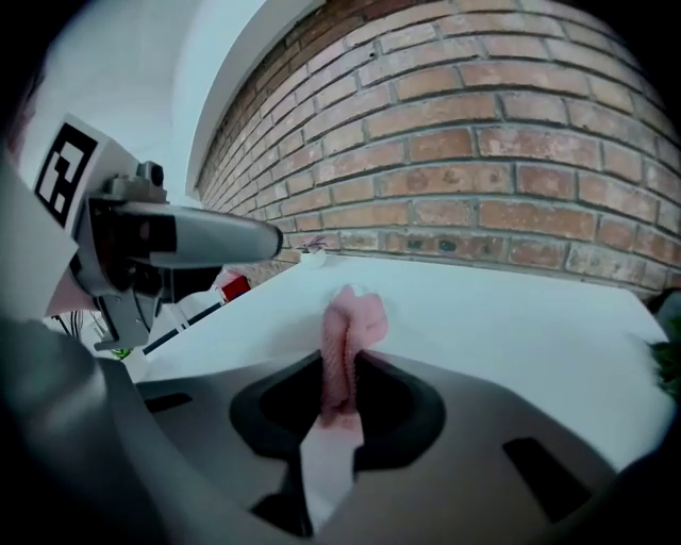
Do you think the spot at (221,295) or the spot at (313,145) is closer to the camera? spot at (313,145)
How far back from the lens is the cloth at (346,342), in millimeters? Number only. 94
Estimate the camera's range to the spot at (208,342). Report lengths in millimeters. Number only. 195
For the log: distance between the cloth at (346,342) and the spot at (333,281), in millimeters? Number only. 217
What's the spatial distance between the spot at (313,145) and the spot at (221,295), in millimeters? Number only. 1383
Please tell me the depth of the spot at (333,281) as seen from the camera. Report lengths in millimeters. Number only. 309
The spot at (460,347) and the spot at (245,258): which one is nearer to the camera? spot at (245,258)
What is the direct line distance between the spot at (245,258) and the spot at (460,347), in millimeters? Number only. 198
